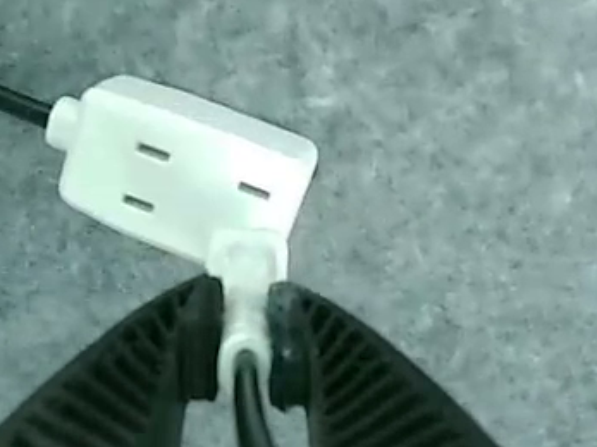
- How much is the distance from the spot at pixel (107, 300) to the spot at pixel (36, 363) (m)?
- Around 0.028 m.
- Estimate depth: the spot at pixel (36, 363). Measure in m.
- Around 0.202 m.
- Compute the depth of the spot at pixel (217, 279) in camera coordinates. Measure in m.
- Around 0.133 m.
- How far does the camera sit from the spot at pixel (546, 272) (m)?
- Around 0.168 m.
